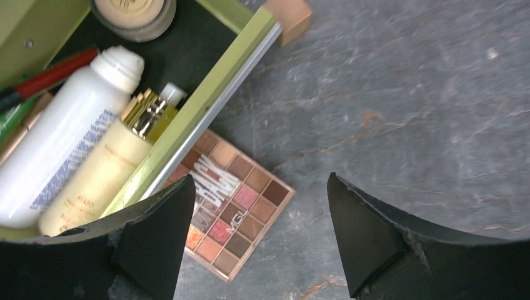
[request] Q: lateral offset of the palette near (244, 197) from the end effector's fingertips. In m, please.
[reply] left: 0.016 metres
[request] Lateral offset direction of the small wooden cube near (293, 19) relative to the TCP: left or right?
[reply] right
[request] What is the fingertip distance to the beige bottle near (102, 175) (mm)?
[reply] approximately 124 millimetres
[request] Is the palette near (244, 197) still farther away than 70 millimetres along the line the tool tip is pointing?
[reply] no
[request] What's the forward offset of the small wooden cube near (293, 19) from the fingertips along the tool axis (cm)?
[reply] approximately 13.8 centimetres
